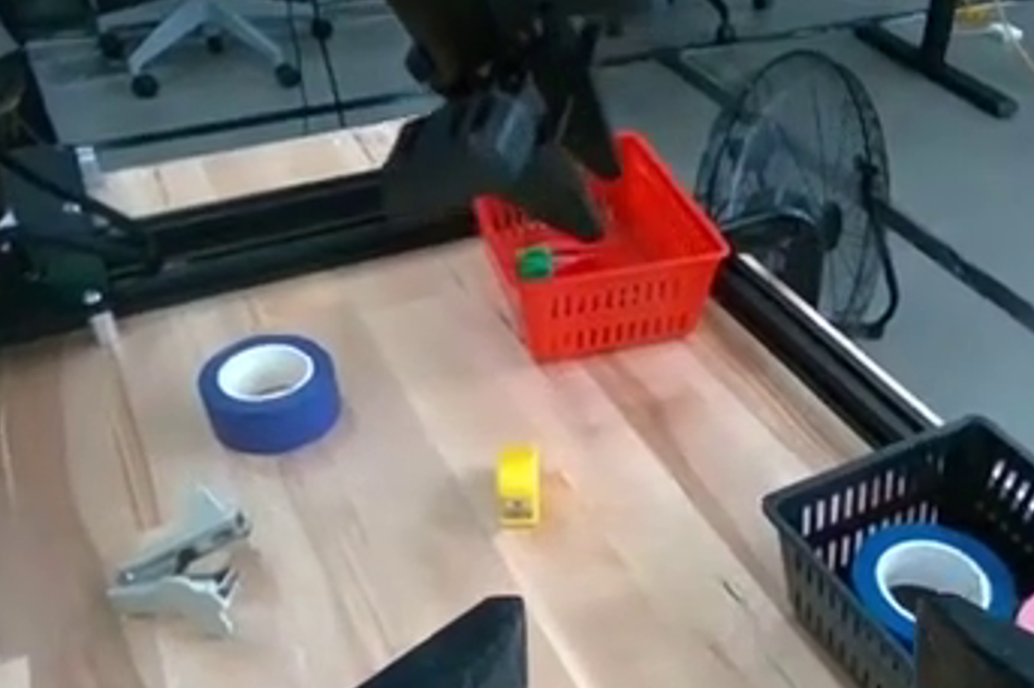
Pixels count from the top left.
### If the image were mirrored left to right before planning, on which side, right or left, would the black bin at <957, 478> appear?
left

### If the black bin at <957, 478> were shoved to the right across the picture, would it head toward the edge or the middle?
the edge

